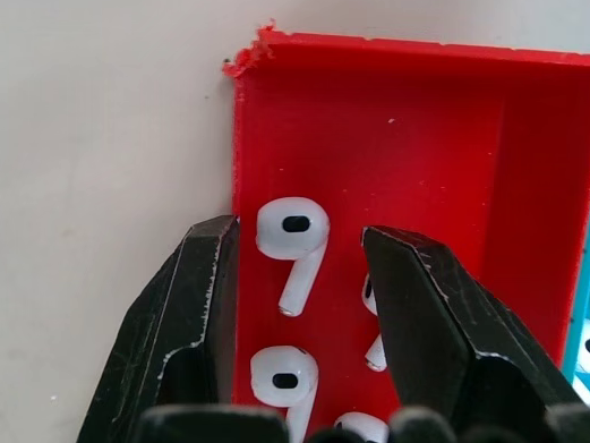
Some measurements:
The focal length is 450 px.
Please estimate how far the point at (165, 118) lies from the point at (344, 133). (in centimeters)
Around 4.5 centimeters.
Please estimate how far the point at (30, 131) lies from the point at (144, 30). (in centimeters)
Around 3.7 centimeters.
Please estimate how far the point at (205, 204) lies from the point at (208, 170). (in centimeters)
Around 0.9 centimeters.
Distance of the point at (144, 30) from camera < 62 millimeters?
No.
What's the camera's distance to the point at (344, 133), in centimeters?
Around 11.5 centimeters.
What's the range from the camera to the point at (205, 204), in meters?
Around 0.114 meters.
